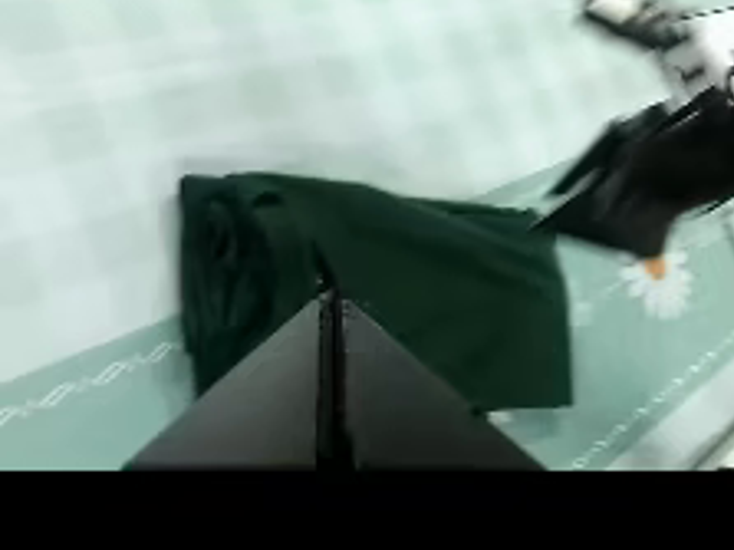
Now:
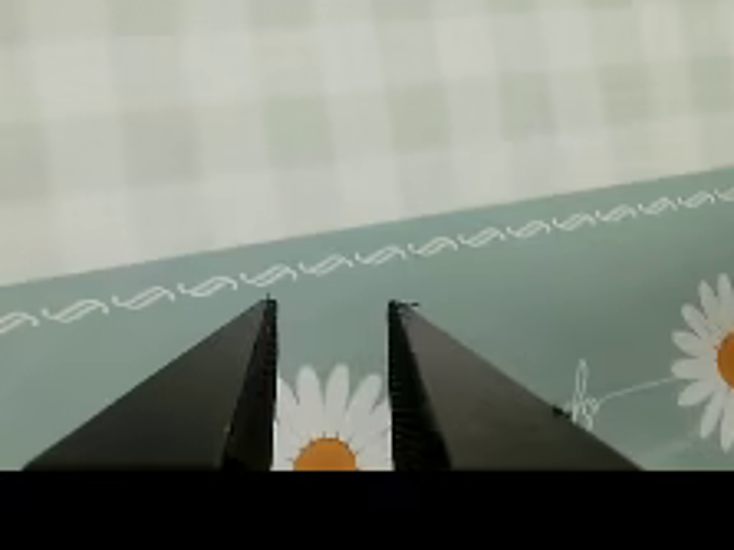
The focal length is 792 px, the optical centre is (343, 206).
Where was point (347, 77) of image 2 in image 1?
[41, 222]
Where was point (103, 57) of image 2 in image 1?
out of view
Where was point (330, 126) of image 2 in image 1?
[33, 271]
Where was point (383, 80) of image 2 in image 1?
[79, 218]
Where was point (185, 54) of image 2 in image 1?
out of view
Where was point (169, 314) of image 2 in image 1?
out of view
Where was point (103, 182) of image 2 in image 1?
out of view
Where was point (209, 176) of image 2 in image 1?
out of view
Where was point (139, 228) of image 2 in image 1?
out of view
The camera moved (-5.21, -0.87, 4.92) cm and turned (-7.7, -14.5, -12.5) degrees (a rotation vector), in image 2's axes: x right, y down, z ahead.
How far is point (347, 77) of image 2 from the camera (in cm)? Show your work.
In image 1: (41, 222)
Lens distortion: small
With the camera's turn undone = (41, 222) rotated by (7.7, 14.5, 12.5) degrees = (266, 76)
Shift in x = 266 - 347 = -81 px
Pixels from centre = 266 - 343 = -77 px
Depth = (focal length · move right - pixels from centre · move ahead) / shift = (792 · (-5.21) - (-77) · 4.92) / (-81) = (-4126.32 - (-378.84)) / (-81) = -3747.48 / (-81) = 46.3 cm
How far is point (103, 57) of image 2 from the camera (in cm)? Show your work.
In image 1: out of view, so can't triangulate
Depth ≈ 41.5 cm
